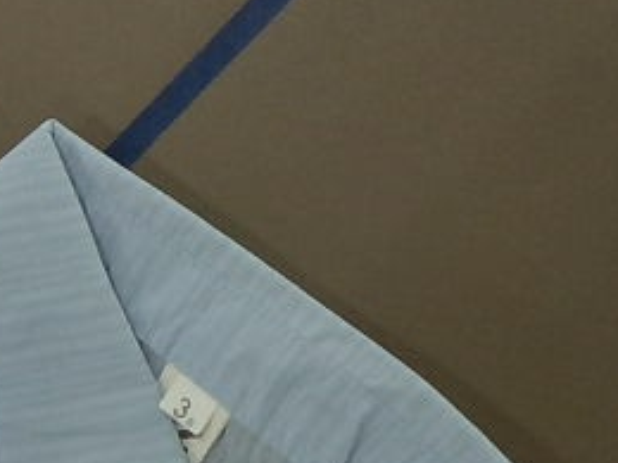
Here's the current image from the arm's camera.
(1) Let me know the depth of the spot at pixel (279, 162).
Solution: 13.1in
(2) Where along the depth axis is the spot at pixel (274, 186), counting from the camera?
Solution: 13.1in
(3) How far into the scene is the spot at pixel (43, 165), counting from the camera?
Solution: 13.6in
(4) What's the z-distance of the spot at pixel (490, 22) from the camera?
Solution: 12.7in
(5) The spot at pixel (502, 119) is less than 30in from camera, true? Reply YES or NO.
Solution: YES
